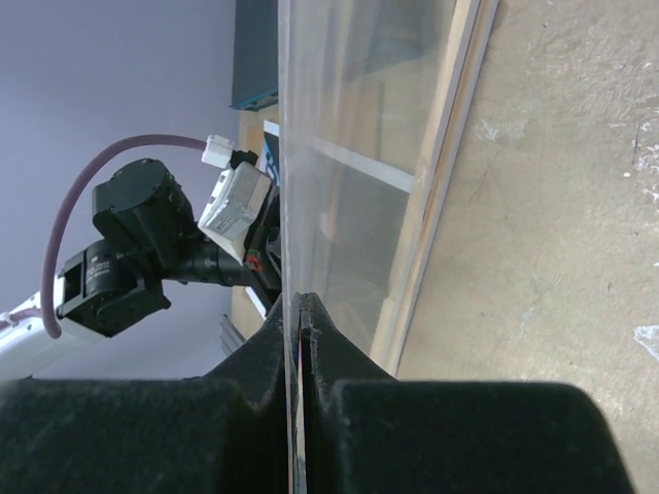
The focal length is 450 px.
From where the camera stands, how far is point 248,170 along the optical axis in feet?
0.992

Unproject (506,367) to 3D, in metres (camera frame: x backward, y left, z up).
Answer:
(-0.312, -0.121, -0.083)

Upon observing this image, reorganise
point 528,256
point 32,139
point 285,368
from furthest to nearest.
point 32,139
point 528,256
point 285,368

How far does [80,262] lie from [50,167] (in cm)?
47.4

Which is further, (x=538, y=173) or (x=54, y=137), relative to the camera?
(x=54, y=137)

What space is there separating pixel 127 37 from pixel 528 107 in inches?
29.29

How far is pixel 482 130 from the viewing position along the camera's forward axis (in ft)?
1.082

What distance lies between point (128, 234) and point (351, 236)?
7.28 inches

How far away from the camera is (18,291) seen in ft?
2.534

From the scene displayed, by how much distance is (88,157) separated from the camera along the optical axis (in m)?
0.785

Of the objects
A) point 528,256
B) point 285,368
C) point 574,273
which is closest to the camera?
point 285,368

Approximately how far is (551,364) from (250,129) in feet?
2.105

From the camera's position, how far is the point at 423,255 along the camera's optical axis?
1.253 feet

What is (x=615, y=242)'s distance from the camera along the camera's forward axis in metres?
0.249

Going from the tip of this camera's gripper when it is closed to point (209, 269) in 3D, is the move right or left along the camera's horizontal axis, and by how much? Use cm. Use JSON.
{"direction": "left", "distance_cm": 9.1}

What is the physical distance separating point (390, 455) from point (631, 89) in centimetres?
27.9

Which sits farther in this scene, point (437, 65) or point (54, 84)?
point (54, 84)

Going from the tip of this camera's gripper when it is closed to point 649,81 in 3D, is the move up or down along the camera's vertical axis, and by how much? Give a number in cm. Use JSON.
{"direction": "up", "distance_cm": 10.1}

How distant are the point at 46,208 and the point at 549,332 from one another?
32.04 inches

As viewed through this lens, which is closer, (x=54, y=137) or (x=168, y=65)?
(x=54, y=137)

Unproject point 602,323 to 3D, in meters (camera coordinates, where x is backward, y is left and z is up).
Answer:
(-0.255, -0.152, -0.043)

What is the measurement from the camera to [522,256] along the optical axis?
301 millimetres

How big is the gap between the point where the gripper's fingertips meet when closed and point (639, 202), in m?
0.197

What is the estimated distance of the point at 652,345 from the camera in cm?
23.4

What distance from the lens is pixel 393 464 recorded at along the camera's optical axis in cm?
3.1

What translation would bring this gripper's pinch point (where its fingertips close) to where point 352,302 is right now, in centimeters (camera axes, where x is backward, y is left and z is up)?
(-25.0, -3.0, -3.1)

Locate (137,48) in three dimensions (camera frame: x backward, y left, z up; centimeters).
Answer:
(-78.9, 34.7, 35.8)
